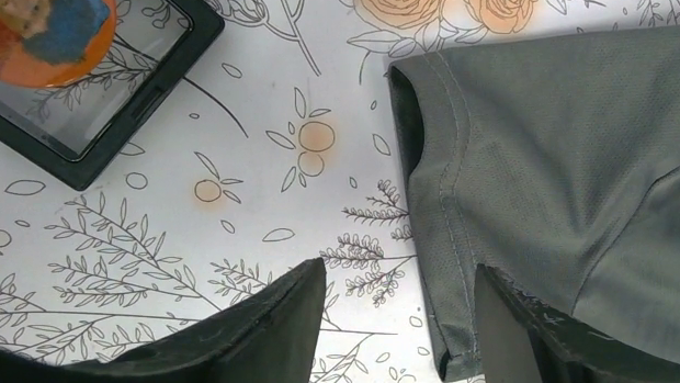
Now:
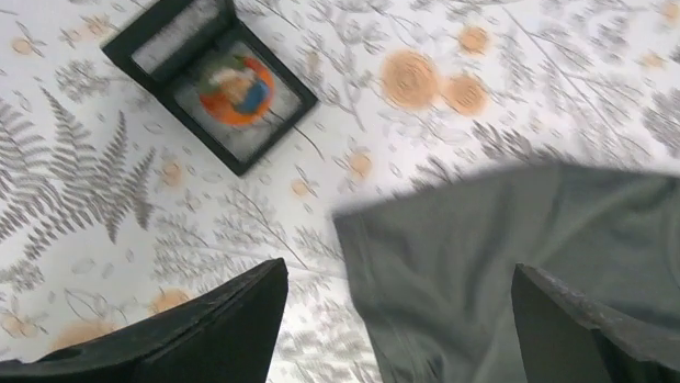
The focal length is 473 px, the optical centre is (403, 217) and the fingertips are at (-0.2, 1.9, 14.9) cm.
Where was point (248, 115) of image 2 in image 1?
[68, 63]
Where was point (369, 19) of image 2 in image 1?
out of view
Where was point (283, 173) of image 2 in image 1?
[171, 168]
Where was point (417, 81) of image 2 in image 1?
out of view
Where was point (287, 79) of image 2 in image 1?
out of view
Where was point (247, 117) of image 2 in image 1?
[66, 67]
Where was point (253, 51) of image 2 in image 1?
out of view
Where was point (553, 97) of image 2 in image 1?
out of view
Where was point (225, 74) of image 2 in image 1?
out of view
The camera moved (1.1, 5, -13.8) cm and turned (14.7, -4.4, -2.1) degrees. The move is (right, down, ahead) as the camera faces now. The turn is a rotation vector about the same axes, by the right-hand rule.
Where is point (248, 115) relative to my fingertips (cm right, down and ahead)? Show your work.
Match in image 1: (68, 63)
Lens distortion: small
Corrected for the turn = (68, 63) rotated by (-14.7, 4.4, 2.1) degrees = (137, 183)
Shift in x = 137 - 248 = -111 px
Pixels from centre = 137 - 403 = -266 px
Depth = (focal length * move right - pixels from centre * move ahead) / shift = (473 * 1.1 - (-266) * (-13.8)) / (-111) = (520.3 - 3670.8) / (-111) = -3150.5 / (-111) = 28.4 cm
Right of the camera = (x - centre x) * depth / focal length = (248 - 403) * 28.4 / 473 = -9.3 cm
Down from the camera = (y - centre y) * depth / focal length = (115 - 217) * 28.4 / 473 = -6.1 cm
From the fingertips = (right, down, depth) - fingertips = (-9.3, -6.1, 28.4) - (-0.2, 1.9, 14.9) = (-9.1, -8.0, 13.5) cm
Would the fingertips close on that exact spot? no
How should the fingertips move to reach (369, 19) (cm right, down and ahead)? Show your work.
Match in image 1: out of view, so can't triangulate
Estimated depth: about 31.3 cm
Right of the camera = (x - centre x) * depth / focal length = (369 - 403) * 31.3 / 473 = -2.2 cm
Down from the camera = (y - centre y) * depth / focal length = (19 - 217) * 31.3 / 473 = -13.1 cm
From the fingertips = (right, down, depth) - fingertips = (-2.2, -13.1, 31.3) - (-0.2, 1.9, 14.9) = (-2.0, -15.0, 16.4) cm
Would the fingertips close on that exact spot? no
